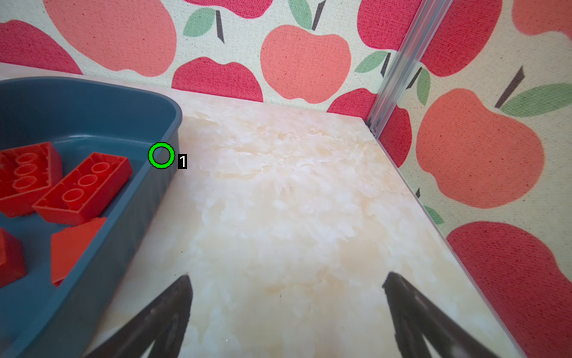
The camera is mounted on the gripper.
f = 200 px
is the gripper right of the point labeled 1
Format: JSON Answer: {"answer": true}
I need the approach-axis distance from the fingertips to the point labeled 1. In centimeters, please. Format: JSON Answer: {"answer_cm": 9}
